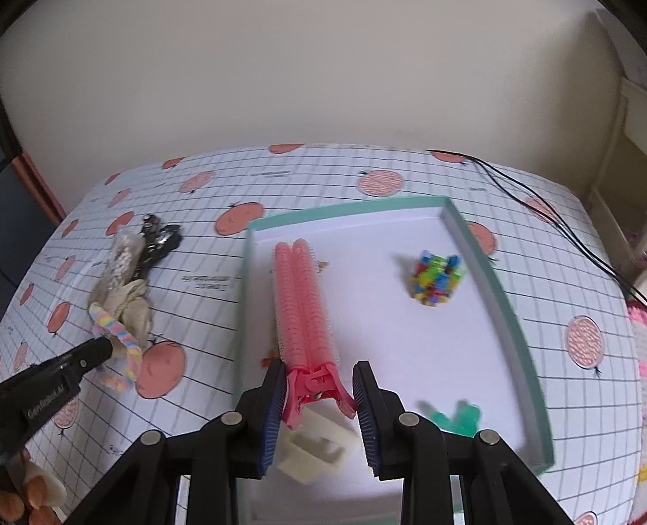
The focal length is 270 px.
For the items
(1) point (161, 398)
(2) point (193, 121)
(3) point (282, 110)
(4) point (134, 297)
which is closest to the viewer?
(1) point (161, 398)

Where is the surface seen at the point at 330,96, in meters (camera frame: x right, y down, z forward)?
(0.014, -0.299, 0.423)

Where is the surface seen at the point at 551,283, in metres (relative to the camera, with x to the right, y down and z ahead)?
(0.260, 0.014, 0.229)

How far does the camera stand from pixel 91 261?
0.360 meters

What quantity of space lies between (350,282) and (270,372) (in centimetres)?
16.6

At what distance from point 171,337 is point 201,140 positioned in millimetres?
475

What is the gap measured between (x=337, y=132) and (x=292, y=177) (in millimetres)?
149

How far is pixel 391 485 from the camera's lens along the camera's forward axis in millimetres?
138

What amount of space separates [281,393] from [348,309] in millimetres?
146

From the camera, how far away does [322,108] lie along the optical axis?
0.442 meters

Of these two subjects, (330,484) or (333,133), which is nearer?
(330,484)

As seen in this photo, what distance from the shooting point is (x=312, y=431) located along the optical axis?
149 millimetres

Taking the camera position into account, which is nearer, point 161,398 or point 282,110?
point 161,398

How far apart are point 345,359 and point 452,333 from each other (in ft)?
0.312

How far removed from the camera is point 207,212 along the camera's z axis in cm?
37.5

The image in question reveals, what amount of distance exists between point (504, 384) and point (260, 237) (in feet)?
0.942

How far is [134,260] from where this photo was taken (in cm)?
26.6

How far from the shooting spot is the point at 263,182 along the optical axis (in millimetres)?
405

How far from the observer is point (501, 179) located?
14.09 inches

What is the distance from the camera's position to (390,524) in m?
0.106

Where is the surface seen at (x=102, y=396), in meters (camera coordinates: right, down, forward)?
(-0.246, 0.139, 0.199)

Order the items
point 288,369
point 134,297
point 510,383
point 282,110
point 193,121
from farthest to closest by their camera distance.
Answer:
point 193,121 > point 282,110 > point 134,297 > point 510,383 > point 288,369
